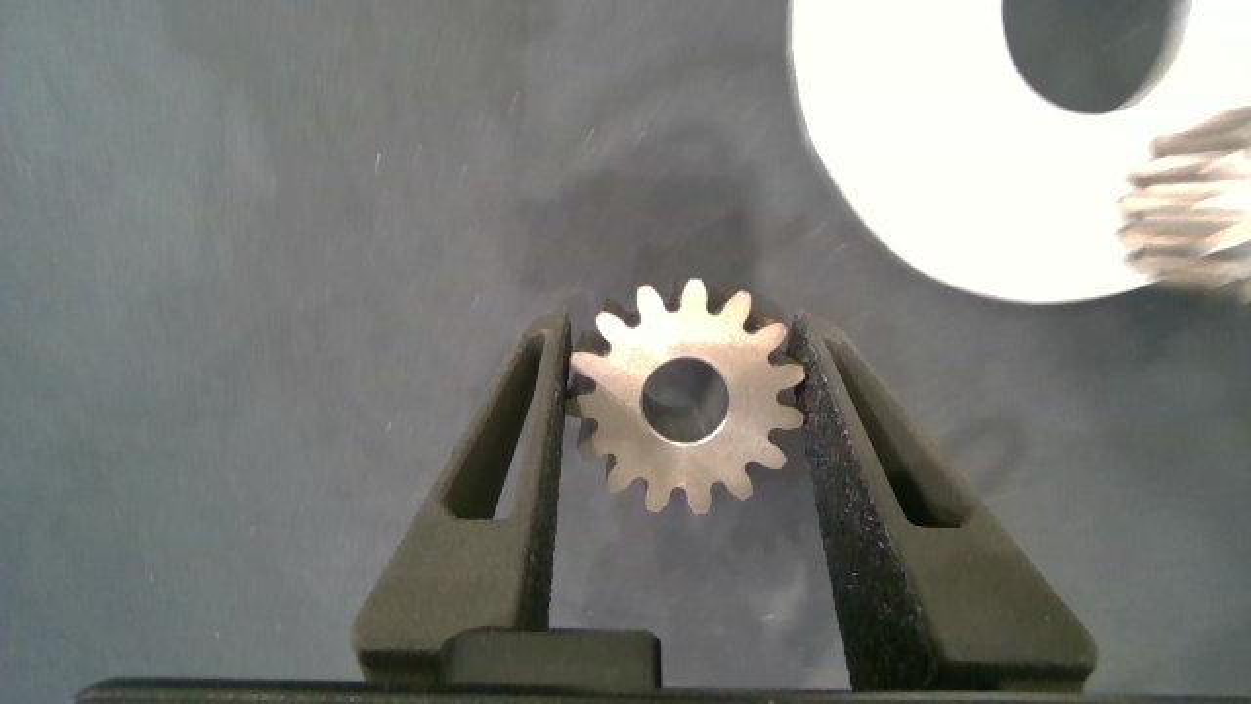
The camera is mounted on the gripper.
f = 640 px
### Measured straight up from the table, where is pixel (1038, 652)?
11.3 centimeters

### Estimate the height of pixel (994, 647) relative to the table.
11.3 centimeters

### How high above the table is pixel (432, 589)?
10.6 centimeters

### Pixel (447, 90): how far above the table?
0.0 centimeters

